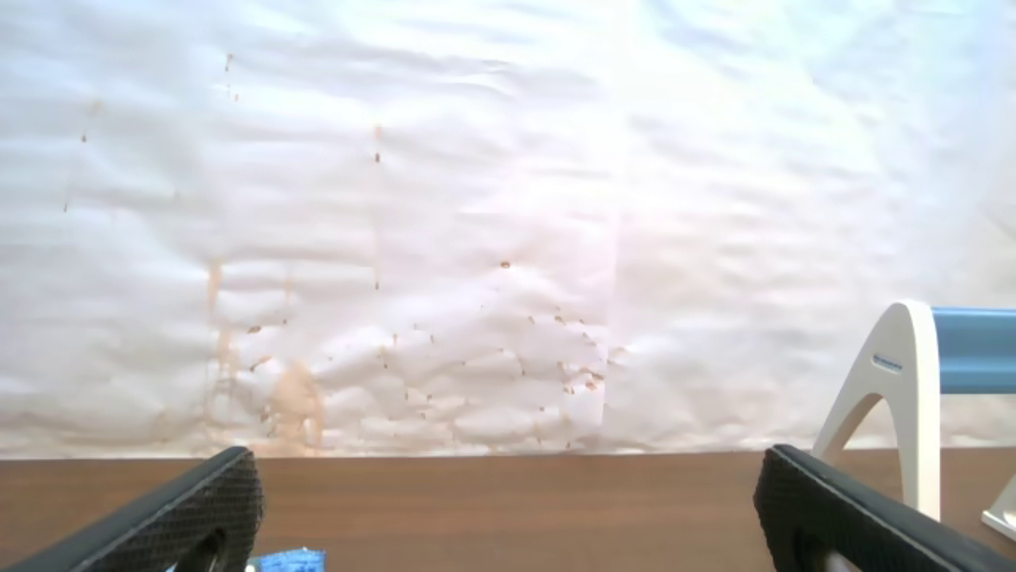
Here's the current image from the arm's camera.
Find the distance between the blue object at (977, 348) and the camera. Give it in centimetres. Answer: About 41.4 cm.
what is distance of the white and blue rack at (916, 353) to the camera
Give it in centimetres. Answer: About 39.9 cm.
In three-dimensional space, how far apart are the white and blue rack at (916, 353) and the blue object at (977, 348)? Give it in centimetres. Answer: About 6.2 cm.
